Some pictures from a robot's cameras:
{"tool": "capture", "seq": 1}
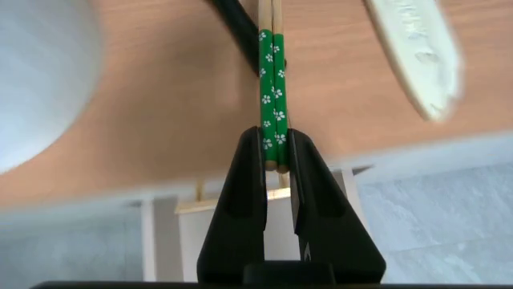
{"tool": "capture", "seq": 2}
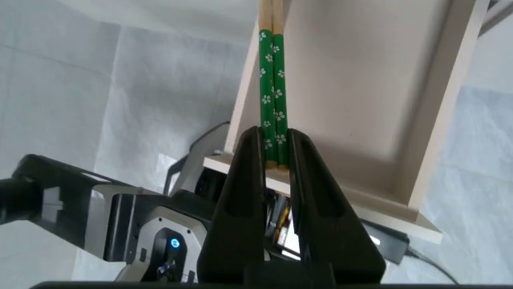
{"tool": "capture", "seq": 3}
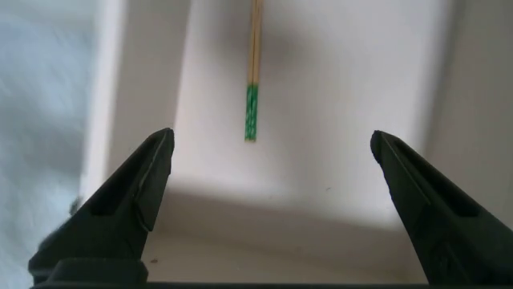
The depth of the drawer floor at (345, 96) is 332 mm.
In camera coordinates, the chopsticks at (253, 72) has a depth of 334 mm.
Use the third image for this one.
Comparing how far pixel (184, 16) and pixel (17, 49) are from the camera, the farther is pixel (17, 49).
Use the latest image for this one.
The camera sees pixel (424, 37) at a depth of 324 mm.
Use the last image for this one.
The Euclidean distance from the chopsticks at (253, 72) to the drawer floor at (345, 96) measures 120 mm.
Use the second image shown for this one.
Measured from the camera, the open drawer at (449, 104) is 423 mm away.
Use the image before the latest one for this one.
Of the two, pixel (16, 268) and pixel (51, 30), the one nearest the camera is pixel (51, 30).
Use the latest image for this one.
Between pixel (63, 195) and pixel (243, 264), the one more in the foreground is pixel (243, 264).
